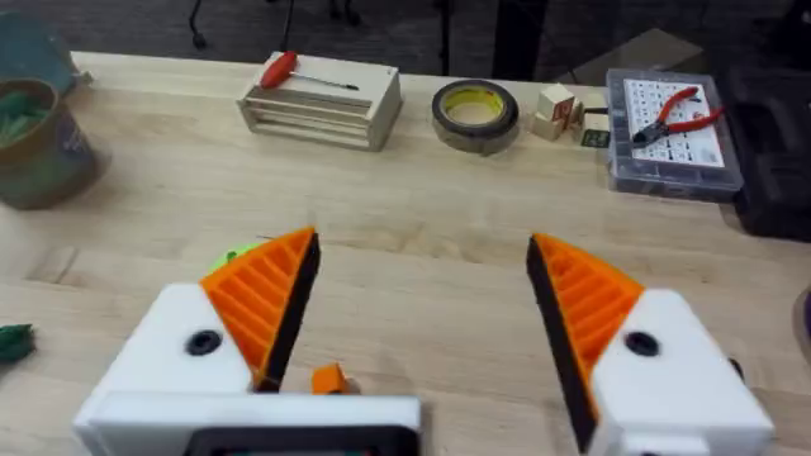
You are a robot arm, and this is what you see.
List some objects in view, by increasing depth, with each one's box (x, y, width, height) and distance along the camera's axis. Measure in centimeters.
orange plastic block: [312, 362, 36, 32], 34.1 cm
red pliers: [632, 86, 92, 62], 53.0 cm
brown plastic container: [0, 80, 99, 129], 53.2 cm
wooden block: [537, 84, 37, 38], 54.6 cm
wooden block: [577, 113, 34, 35], 55.9 cm
wooden block: [531, 113, 35, 28], 58.2 cm
white wooden box: [237, 52, 165, 99], 58.6 cm
wooden block: [566, 98, 18, 30], 59.0 cm
red screwdriver: [260, 51, 99, 40], 60.0 cm
roll of tape: [432, 80, 88, 75], 62.0 cm

